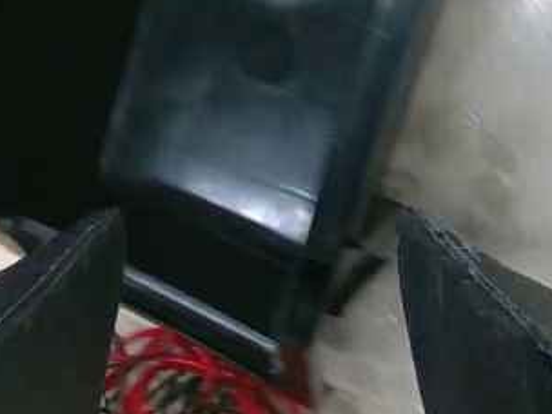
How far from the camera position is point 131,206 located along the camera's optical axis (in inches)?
9.91

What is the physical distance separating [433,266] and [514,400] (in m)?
0.037

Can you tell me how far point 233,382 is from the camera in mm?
229

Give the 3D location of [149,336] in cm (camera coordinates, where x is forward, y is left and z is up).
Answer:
(25.8, 4.5, -4.6)

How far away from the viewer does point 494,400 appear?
88 millimetres

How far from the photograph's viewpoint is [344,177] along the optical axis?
0.497ft

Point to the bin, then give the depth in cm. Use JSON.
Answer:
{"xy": [287, 57], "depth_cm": 22.7}

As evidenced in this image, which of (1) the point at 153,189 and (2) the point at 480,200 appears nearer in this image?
(2) the point at 480,200

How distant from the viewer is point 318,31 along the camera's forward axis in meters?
0.222

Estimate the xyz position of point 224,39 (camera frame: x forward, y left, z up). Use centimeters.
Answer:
(23.5, 1.7, 5.6)

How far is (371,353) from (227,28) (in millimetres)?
116

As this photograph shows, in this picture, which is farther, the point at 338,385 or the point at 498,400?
the point at 338,385

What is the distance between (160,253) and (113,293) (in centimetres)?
8.3

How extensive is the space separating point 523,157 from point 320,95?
0.210ft

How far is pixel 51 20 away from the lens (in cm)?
21.0

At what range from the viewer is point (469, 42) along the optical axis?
0.208 meters

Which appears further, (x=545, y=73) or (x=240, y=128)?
(x=240, y=128)

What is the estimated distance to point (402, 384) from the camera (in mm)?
233
